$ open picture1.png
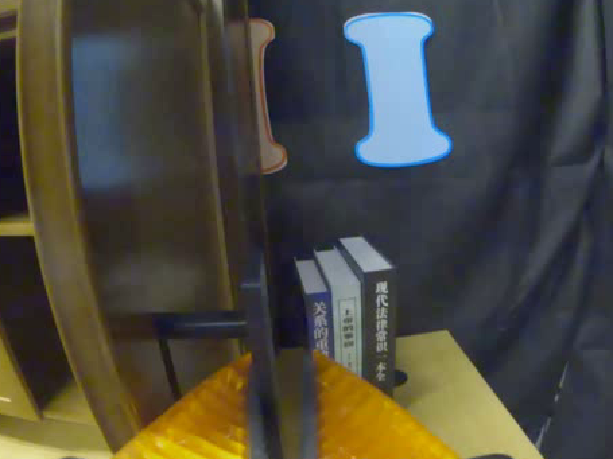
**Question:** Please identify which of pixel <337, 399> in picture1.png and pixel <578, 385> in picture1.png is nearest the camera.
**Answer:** pixel <337, 399> in picture1.png

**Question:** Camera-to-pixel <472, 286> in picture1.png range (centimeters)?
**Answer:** 68.0 centimetres

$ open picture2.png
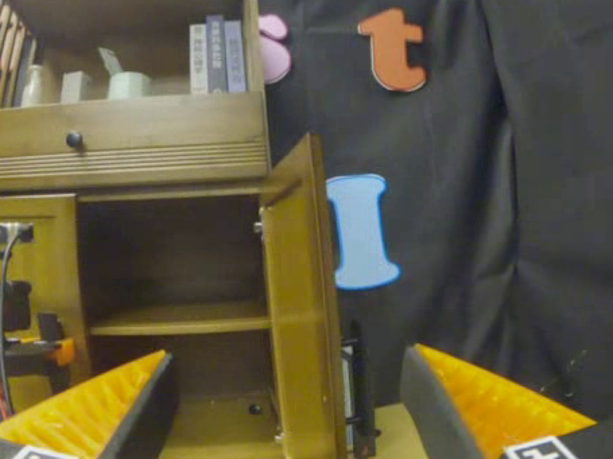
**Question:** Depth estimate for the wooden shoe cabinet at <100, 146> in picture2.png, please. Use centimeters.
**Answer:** 55.3 centimetres

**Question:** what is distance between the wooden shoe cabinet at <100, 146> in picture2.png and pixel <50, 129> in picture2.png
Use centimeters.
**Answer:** 8.9 centimetres

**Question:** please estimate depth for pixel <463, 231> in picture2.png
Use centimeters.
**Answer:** 95.6 centimetres

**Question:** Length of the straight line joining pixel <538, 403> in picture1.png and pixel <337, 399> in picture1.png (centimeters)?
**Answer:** 88.3 centimetres

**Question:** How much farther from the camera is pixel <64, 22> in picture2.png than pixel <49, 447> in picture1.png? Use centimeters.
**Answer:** 37.0 centimetres

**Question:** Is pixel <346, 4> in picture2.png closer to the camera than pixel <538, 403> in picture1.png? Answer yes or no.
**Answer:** no

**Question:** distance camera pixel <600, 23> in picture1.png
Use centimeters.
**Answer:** 54.3 centimetres

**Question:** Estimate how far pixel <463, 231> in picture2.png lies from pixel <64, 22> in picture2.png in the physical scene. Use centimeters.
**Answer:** 108.2 centimetres

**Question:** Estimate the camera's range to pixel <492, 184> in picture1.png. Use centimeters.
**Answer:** 63.3 centimetres

